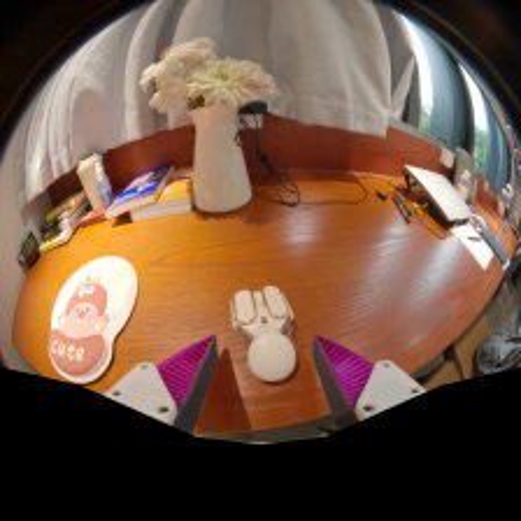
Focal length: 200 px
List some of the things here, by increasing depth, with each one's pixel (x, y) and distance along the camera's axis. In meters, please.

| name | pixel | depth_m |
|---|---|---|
| white paw-shaped device | [263, 319] | 0.197 |
| white vase | [222, 182] | 0.363 |
| blue book | [145, 189] | 0.388 |
| yellow book | [177, 196] | 0.390 |
| black cable | [277, 177] | 0.529 |

